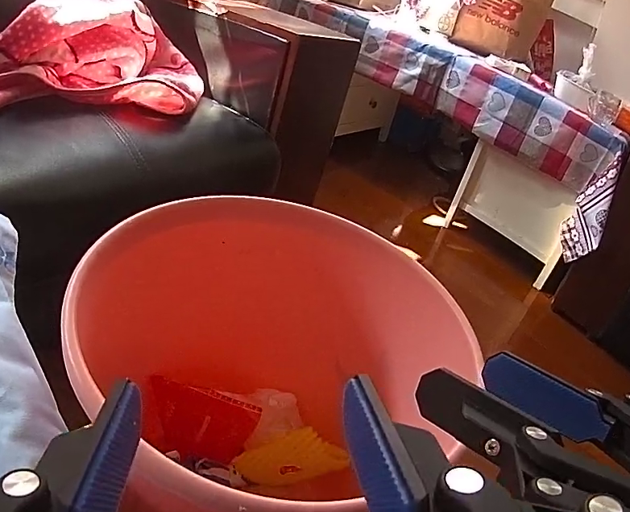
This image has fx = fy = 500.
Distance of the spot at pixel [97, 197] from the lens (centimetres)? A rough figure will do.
64
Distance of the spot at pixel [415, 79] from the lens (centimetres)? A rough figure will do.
144
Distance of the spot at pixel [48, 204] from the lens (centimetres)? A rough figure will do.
59
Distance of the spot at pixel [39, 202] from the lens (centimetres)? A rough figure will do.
58
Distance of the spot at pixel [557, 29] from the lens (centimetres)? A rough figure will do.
174
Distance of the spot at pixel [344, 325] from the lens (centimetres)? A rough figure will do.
36
